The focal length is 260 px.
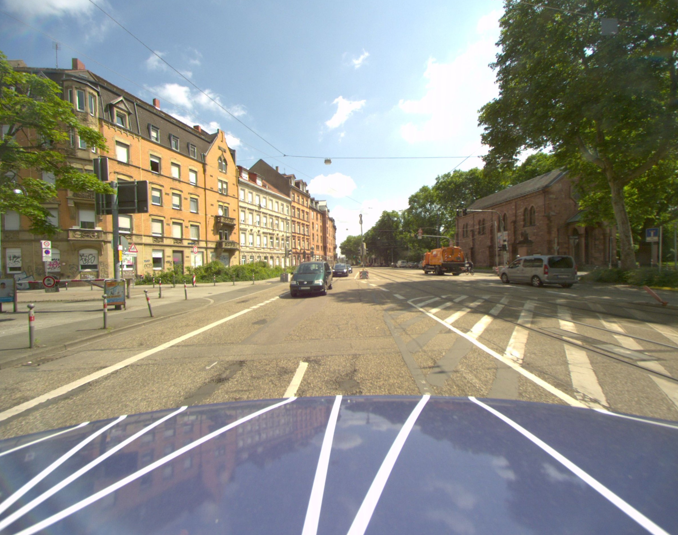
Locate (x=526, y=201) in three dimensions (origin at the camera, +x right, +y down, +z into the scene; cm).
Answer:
(2400, -837, 3293)

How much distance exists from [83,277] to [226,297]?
18065 millimetres

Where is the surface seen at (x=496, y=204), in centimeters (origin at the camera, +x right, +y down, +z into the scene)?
(2321, -925, 3803)

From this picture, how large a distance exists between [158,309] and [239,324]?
5.26 meters

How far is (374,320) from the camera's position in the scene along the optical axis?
811 centimetres

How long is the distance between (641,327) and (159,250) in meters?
34.8

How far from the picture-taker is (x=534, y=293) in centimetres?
1291

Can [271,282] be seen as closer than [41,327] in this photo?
No

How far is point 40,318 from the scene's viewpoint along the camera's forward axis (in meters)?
8.97

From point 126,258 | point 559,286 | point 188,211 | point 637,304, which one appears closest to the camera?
point 637,304

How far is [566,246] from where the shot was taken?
2996cm

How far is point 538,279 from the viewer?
45.3ft

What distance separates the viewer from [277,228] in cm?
4862

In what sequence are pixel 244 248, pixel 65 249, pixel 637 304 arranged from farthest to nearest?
pixel 244 248
pixel 65 249
pixel 637 304

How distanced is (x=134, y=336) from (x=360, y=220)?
20241 mm

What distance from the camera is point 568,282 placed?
12.9 meters

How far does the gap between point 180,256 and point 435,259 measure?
29716mm

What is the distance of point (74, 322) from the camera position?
8.34 meters

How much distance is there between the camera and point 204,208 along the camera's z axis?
3338cm

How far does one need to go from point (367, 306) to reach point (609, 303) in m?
9.29

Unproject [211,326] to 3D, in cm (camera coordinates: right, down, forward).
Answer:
(-379, 175, 768)

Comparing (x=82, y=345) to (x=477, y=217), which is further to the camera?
(x=477, y=217)

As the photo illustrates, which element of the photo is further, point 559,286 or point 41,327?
point 559,286
